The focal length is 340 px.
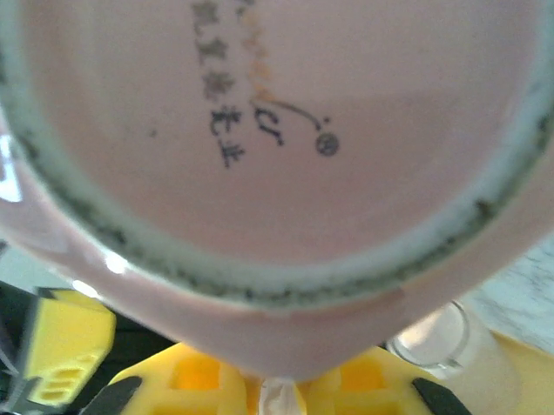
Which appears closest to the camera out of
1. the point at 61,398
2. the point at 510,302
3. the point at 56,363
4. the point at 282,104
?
the point at 282,104

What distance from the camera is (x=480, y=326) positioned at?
0.971ft

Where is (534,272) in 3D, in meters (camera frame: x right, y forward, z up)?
(0.303, 0.399, -0.077)

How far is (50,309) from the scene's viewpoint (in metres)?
0.152

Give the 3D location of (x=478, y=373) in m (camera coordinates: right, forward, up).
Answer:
(0.170, 0.285, -0.140)

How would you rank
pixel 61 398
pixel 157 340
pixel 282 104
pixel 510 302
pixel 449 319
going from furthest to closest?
1. pixel 510 302
2. pixel 449 319
3. pixel 157 340
4. pixel 61 398
5. pixel 282 104

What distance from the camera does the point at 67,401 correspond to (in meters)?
0.168

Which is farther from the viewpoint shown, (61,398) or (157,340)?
(157,340)

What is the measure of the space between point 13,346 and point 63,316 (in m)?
0.135

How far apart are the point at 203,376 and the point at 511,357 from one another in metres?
0.405

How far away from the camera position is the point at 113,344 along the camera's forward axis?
0.214 metres

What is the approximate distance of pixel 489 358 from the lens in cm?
29.3

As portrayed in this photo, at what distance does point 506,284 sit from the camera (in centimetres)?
41.1

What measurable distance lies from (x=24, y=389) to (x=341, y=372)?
6.01 inches

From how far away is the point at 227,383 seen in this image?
0.063 metres

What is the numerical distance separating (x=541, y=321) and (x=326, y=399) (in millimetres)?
420

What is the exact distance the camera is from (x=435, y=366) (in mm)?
286

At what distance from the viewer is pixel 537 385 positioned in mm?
327

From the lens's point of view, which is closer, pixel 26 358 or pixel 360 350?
pixel 360 350

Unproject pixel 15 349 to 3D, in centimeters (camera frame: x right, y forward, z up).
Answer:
(-18.4, 23.8, -10.0)

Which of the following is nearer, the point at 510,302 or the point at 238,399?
the point at 238,399

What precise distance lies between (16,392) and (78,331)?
0.123ft

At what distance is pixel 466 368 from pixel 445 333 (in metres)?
0.030
